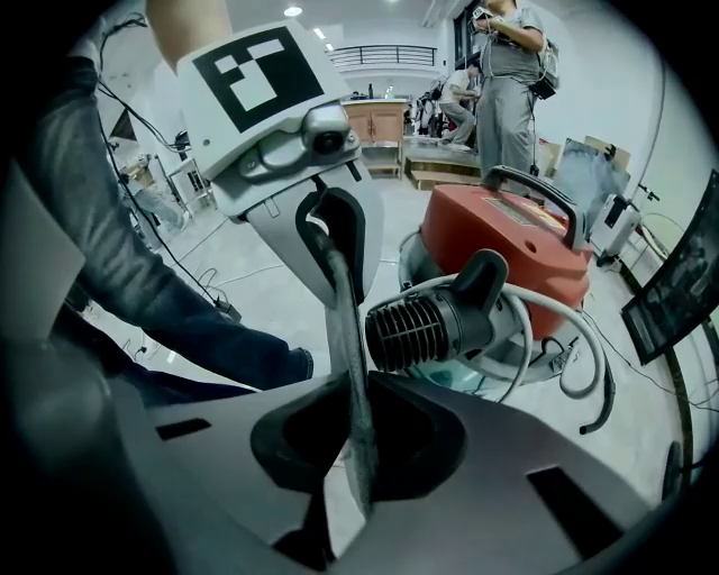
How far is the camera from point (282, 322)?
60.2 cm

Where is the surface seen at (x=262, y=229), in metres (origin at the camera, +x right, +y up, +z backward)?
(-0.067, 0.039, -0.099)

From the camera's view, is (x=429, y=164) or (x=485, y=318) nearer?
(x=485, y=318)

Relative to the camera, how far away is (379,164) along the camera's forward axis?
158.6 cm

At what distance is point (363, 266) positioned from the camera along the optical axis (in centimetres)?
13.0

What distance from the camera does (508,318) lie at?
110 millimetres

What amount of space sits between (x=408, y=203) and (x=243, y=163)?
132.2cm

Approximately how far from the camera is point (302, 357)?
1.390 feet

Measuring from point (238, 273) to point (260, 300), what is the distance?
0.296m

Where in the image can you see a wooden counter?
(380,119)

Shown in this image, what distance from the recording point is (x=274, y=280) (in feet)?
2.444

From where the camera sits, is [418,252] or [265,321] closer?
[418,252]

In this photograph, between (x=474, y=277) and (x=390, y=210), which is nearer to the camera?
(x=474, y=277)

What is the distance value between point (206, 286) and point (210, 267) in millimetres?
184

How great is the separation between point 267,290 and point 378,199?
743 mm

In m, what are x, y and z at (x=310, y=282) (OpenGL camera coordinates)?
(-0.039, 0.005, -0.122)

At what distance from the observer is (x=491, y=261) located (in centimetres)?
9.4

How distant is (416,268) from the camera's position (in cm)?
20.9
